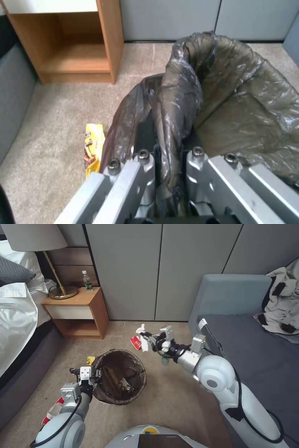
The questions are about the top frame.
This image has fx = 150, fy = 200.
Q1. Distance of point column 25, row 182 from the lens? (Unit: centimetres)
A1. 53.8

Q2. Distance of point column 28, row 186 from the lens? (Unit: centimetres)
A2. 53.1

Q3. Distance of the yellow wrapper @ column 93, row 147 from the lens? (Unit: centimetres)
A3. 58.9

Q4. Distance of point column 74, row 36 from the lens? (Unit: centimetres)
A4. 94.8

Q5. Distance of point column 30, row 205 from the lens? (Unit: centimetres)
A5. 50.0

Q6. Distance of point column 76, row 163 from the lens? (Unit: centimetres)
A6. 58.1

